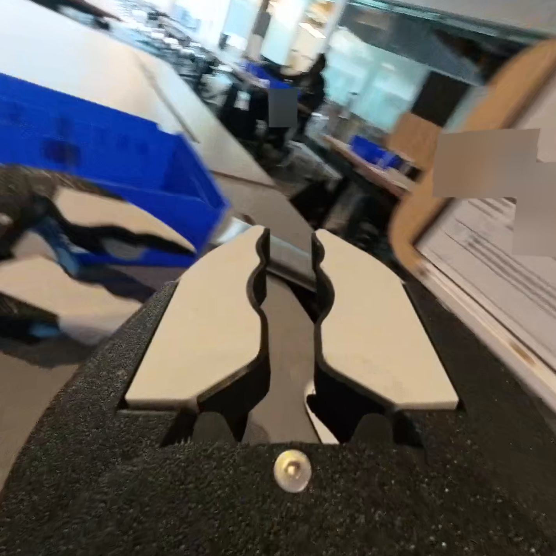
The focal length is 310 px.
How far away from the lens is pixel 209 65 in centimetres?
415.6

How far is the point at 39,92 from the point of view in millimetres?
370

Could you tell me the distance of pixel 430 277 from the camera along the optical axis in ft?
0.939

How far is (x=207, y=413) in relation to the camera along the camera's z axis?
6.3cm

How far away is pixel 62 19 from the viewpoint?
1168 mm

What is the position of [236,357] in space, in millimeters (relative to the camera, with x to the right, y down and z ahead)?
(-9, 17, 73)

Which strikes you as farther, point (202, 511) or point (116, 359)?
point (116, 359)

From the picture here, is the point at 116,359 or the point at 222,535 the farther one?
the point at 116,359

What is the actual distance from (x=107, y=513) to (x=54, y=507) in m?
0.011

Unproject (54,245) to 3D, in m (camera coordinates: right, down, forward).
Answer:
(-0.158, -0.025, 0.231)

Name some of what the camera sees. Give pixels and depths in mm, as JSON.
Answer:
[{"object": "blue bin", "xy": [61, 140], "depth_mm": 409}]

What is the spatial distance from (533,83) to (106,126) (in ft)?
1.597

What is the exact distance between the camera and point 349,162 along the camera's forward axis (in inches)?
81.89

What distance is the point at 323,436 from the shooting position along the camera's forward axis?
0.980 feet

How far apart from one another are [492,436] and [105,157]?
520 millimetres

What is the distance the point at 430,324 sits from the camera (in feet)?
0.258

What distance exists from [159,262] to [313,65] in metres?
4.151
